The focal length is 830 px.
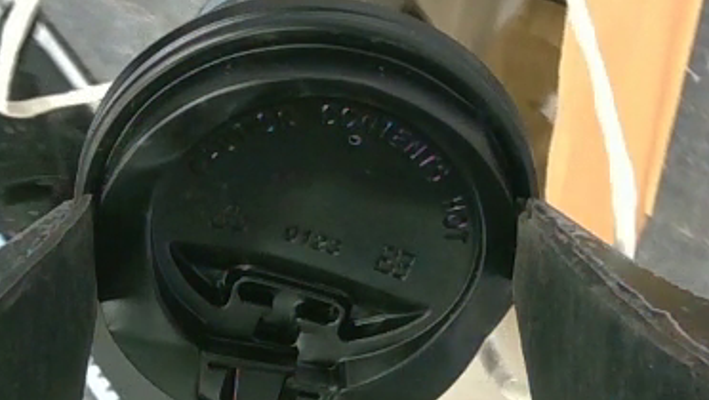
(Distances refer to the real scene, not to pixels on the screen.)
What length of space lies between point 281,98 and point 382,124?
17mm

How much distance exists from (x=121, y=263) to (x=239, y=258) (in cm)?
2.1

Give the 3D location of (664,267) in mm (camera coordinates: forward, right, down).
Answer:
(486, 177, 38)

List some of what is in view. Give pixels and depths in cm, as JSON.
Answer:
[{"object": "lid", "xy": [313, 200], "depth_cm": 14.2}]

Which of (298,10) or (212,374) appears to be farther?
(212,374)

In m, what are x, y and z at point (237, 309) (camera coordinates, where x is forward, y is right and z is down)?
(0.151, -0.022, 0.020)

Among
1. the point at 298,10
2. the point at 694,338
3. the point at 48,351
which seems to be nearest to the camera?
the point at 694,338

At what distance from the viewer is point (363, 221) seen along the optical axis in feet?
0.475

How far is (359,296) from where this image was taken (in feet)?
0.500

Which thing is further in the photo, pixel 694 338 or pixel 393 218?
pixel 393 218

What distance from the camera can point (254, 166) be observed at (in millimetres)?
139

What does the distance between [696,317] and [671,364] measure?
12 millimetres

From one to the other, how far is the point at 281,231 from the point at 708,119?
0.406 m

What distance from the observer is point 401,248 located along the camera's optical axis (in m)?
0.147

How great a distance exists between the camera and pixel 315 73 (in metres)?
0.131

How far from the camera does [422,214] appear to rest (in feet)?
0.472

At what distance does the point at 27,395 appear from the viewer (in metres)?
0.106

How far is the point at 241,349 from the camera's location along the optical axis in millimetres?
155
